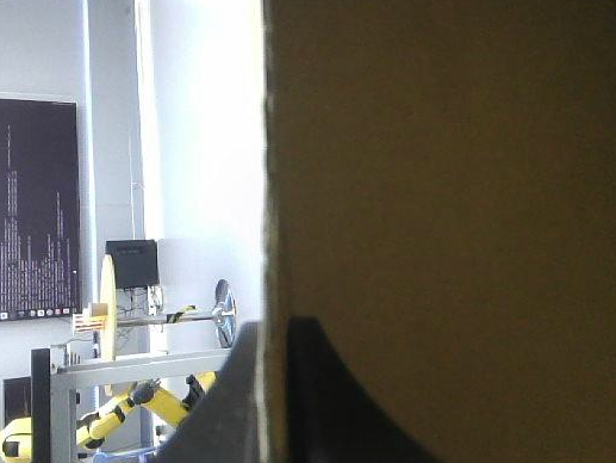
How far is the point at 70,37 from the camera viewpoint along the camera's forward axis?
5.159m

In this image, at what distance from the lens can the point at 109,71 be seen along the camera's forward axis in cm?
529.7

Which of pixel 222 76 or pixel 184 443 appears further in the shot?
pixel 222 76

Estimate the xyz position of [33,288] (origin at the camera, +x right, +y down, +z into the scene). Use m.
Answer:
(-2.333, 0.483, 4.951)

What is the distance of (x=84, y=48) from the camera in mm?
5206

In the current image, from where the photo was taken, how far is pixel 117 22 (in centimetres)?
534.4

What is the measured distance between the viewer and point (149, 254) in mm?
5292

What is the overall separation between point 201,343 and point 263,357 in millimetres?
4037

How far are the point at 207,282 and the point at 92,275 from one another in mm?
1740

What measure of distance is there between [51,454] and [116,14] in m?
4.737

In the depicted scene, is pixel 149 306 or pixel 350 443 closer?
pixel 350 443

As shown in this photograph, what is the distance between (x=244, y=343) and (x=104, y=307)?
138.44 inches

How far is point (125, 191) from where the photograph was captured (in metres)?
5.278

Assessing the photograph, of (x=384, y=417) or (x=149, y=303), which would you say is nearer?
(x=384, y=417)

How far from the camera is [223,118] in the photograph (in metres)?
3.518

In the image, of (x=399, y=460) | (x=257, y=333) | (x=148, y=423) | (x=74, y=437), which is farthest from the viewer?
(x=148, y=423)

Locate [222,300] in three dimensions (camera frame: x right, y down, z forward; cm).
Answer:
(-52.8, 42.2, 361.7)

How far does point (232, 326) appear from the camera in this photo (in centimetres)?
345.5

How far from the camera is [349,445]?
0.075 metres

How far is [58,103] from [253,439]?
5625 millimetres

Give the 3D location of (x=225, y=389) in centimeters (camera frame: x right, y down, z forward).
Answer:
(-1.2, 2.4, 9.0)

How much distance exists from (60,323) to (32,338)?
0.237 metres

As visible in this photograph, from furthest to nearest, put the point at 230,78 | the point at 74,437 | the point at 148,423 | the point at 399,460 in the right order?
1. the point at 148,423
2. the point at 230,78
3. the point at 74,437
4. the point at 399,460
